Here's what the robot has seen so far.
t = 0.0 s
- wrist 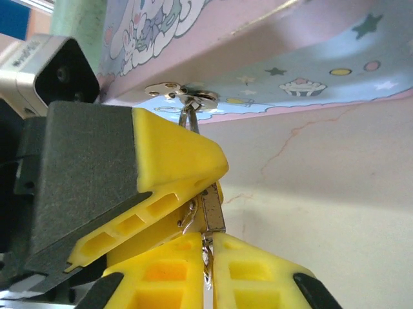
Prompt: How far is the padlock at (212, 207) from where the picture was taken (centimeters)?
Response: about 9.4 cm

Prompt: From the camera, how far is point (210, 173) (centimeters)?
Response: about 9.2 cm

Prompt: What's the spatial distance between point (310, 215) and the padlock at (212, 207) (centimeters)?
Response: about 5.4 cm

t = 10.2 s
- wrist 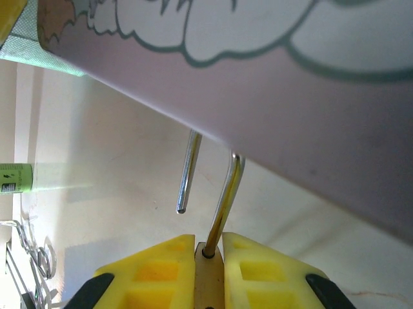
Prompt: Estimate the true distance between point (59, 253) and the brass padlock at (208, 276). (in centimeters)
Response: about 31.5 cm

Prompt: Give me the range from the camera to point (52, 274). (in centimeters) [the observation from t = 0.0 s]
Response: about 7.5 cm

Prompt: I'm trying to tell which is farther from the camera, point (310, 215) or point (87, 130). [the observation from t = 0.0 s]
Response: point (310, 215)

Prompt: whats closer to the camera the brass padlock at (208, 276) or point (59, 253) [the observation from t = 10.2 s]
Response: the brass padlock at (208, 276)

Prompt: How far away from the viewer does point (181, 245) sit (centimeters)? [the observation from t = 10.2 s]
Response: about 8.0 cm

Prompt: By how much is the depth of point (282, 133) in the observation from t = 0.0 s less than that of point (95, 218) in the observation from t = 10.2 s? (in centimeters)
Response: 10.1 cm

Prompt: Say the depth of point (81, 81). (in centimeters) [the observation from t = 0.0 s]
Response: about 14.7 cm

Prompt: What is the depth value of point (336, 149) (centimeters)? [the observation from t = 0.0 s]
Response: about 11.4 cm

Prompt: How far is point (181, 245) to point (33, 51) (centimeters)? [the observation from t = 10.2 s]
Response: about 21.4 cm

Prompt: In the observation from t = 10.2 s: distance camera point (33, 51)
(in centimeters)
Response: about 20.5 cm

